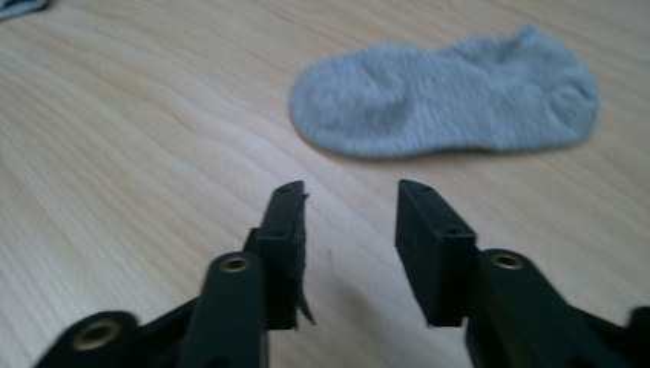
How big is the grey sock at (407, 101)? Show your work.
Actual size ≈ 17.7 cm
Edges: (292, 115), (593, 80)
Size in pixels = √((593 − 292)² + (115 − 80)²) = 303 px
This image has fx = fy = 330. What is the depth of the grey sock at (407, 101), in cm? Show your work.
Depth = focal length × actual size ÷ size in pixels = 330 × 17.7 ÷ 303 = 19.3 cm
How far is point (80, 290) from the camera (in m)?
0.126
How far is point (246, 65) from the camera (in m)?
0.198
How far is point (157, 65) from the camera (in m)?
0.196
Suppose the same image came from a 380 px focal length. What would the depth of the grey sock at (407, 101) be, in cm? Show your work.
Depth = focal length × actual size ÷ size in pixels = 380 × 17.7 ÷ 303 = 22.2 cm
